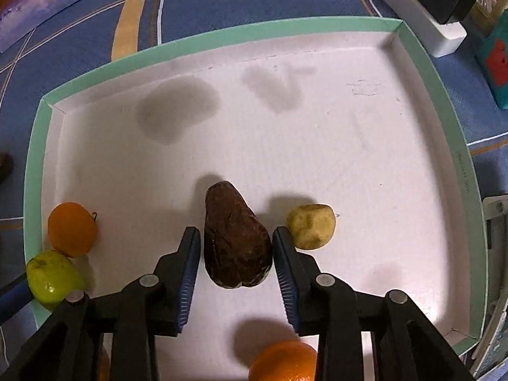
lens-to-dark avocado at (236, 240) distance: 0.11m.
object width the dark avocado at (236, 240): 0.03m.
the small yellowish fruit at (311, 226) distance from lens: 0.11m.
